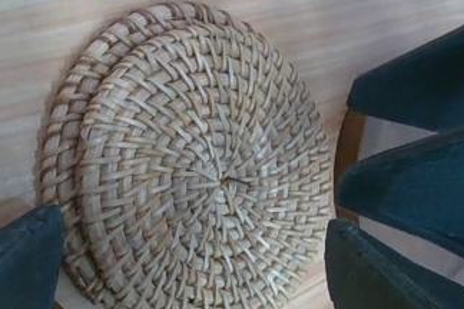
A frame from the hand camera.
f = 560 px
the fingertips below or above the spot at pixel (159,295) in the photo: above
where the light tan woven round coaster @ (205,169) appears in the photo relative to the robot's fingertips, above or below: above
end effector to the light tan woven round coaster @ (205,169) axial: 2.6cm
